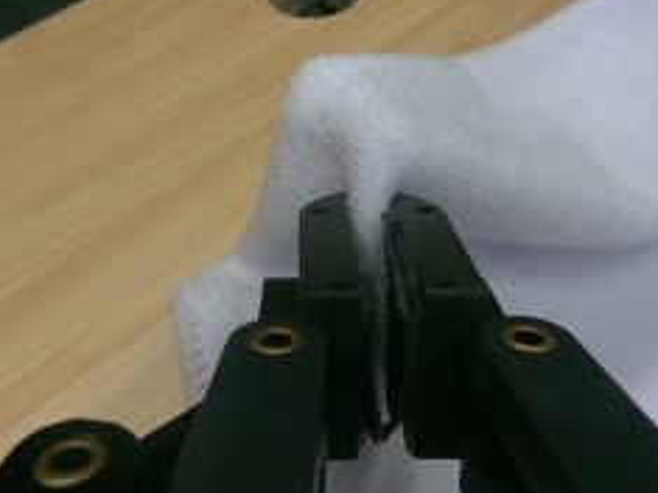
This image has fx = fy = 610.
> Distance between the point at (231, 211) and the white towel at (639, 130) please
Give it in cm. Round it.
about 15 cm
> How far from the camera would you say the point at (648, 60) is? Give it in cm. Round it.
about 20 cm
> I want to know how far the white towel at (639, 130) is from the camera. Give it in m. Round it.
about 0.19 m
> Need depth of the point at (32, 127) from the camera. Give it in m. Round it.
about 0.27 m
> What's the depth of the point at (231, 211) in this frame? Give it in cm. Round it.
about 24 cm
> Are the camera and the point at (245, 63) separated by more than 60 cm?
no
